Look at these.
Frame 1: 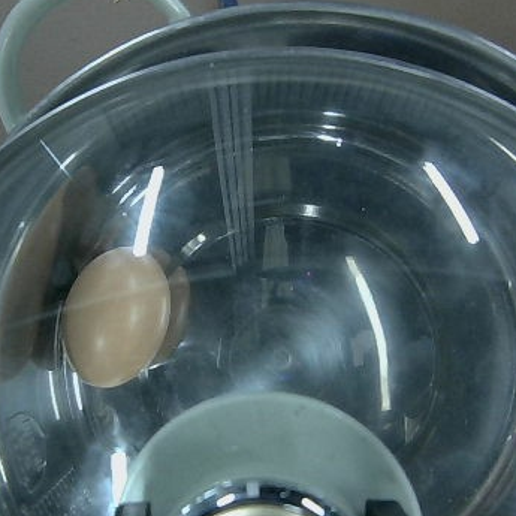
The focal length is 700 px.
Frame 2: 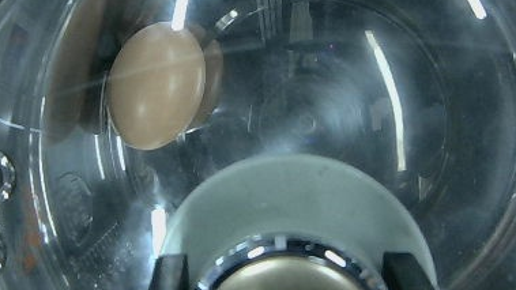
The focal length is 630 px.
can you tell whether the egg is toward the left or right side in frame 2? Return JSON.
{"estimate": "left"}

